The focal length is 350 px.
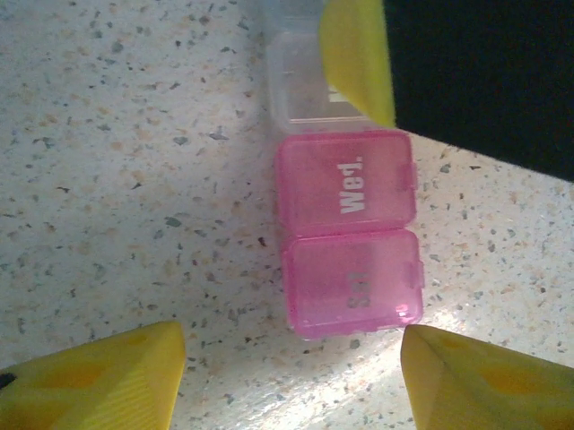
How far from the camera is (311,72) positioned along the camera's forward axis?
0.119 metres

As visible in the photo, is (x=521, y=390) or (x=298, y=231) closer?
(x=521, y=390)

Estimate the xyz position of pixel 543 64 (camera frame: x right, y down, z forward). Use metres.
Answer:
(0.036, -0.021, 0.049)

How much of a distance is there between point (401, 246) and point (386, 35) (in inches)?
2.55

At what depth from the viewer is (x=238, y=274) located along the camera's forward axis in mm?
115

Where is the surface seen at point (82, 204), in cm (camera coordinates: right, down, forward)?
(-6.4, -0.3, 10.8)

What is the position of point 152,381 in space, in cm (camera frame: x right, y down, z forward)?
(-2.9, 3.6, 7.5)

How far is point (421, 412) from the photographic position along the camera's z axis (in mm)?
81

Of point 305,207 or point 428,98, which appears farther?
point 305,207

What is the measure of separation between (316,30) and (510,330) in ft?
0.429

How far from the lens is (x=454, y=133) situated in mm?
60

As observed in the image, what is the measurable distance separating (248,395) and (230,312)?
0.029 metres

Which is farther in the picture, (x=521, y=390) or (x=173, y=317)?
(x=173, y=317)

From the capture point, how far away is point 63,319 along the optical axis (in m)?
0.107

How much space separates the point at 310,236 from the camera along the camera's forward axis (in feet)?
0.348

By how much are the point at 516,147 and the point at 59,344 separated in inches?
5.08

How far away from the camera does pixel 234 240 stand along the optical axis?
0.115 metres

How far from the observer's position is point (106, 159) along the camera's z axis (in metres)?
0.109

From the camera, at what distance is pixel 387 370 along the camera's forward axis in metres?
0.123

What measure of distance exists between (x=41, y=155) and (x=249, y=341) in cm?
8.8

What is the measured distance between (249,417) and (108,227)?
0.077m
